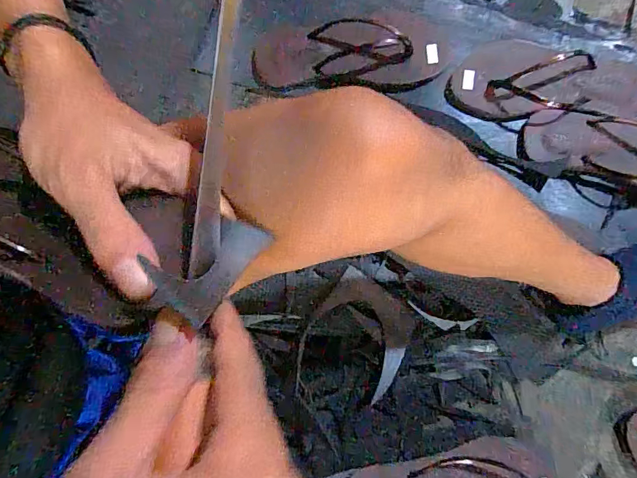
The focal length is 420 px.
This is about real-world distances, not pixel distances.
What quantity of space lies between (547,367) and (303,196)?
1.387 feet

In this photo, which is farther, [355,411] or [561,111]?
[561,111]

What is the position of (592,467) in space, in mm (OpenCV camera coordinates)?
(309, 257, 460)

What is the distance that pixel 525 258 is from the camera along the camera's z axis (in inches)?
13.06

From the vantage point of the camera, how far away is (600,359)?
0.480 meters

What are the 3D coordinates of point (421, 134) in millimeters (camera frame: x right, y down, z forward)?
(52, -53, 208)

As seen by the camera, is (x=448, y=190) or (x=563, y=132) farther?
(x=563, y=132)

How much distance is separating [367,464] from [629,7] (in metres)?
0.685

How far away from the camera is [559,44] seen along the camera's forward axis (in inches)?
20.50

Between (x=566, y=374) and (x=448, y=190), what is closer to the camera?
(x=448, y=190)

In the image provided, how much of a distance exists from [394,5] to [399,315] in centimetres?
39.9

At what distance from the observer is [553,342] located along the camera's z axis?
484 mm

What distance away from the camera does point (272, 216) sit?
21.1 centimetres

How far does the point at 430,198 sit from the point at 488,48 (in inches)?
15.92

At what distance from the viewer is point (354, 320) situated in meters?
0.479

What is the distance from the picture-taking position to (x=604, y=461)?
461 millimetres

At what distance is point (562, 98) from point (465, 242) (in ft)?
1.120

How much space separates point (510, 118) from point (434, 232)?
0.347 metres

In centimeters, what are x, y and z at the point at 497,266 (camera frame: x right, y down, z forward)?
(14.3, 2.1, 32.6)

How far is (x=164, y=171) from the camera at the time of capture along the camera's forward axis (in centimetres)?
20.3

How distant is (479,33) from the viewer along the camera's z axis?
1.747ft

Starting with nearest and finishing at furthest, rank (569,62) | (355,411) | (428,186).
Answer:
(428,186)
(355,411)
(569,62)

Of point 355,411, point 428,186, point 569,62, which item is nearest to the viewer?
point 428,186
